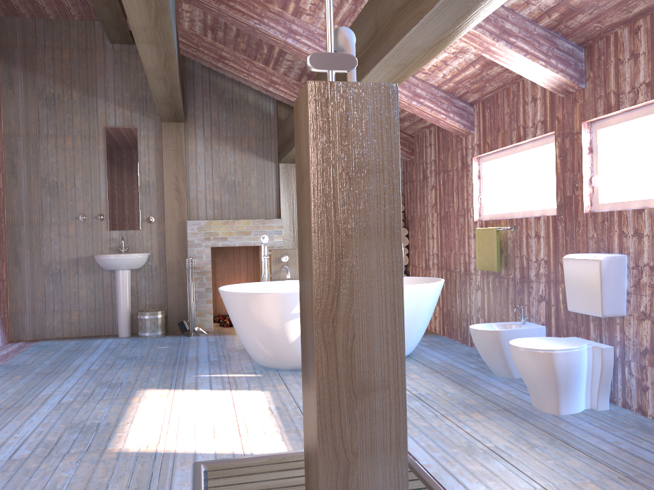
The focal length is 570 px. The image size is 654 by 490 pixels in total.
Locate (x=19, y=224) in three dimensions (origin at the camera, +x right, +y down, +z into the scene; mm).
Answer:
(-3456, -226, 6365)

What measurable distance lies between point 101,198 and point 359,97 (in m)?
5.68

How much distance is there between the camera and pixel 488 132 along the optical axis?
4845 millimetres

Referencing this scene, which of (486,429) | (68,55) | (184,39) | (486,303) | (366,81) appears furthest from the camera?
(68,55)

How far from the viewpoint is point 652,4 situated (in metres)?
2.97

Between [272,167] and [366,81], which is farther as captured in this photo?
[272,167]

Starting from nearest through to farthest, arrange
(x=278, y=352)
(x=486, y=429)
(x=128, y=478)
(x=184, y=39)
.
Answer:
(x=128, y=478), (x=486, y=429), (x=278, y=352), (x=184, y=39)

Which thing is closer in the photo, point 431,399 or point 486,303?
point 431,399

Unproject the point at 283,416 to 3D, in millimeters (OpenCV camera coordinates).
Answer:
(-260, 1018, 3363)

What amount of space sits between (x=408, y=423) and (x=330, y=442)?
1745 mm

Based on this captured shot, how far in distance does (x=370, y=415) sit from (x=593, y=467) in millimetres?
1513

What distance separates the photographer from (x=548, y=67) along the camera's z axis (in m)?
3.54

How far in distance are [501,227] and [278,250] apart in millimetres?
2113

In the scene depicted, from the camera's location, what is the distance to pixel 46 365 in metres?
5.00

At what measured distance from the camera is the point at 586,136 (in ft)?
11.9

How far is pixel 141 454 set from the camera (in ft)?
9.25

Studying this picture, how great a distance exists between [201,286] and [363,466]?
527 centimetres

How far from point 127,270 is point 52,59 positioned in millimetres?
2548

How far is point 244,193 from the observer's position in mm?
6907

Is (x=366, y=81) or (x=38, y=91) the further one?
(x=38, y=91)

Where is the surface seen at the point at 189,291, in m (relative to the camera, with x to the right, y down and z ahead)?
(-1.60, 0.54, 6.56)

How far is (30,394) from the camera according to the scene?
402cm

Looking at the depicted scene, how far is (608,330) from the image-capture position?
3.44 meters
